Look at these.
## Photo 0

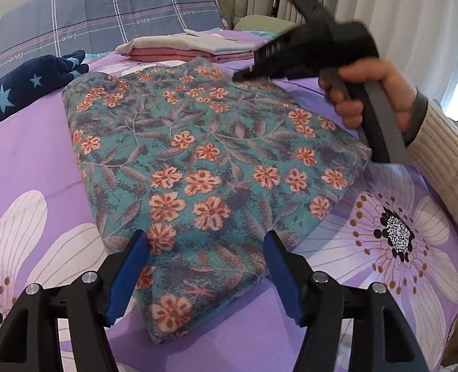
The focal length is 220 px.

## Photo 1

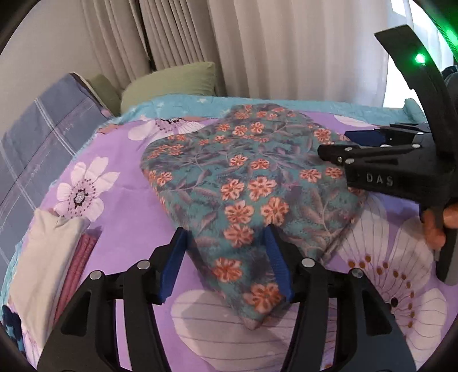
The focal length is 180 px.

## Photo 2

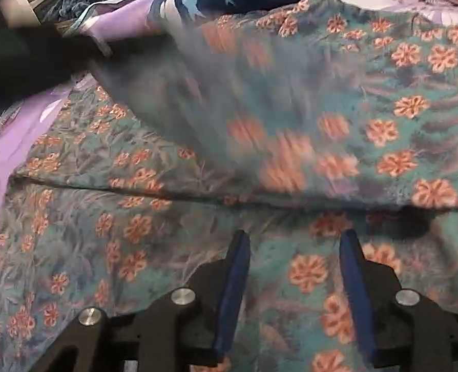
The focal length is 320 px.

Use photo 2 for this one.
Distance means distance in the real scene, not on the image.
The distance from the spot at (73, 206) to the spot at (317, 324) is 201 millimetres.
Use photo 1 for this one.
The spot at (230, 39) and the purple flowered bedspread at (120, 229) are 747 millimetres apart.
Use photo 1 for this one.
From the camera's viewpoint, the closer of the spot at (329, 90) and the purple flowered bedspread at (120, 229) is the purple flowered bedspread at (120, 229).
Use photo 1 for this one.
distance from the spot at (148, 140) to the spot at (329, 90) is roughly 655 millimetres
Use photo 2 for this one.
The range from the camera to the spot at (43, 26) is 97 millimetres.
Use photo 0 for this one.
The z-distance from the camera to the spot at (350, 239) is 140 millimetres.
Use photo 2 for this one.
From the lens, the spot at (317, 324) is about 109 millimetres away.
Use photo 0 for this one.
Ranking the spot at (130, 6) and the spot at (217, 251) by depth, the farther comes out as the spot at (130, 6).
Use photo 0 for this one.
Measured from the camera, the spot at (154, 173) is 131 millimetres away.
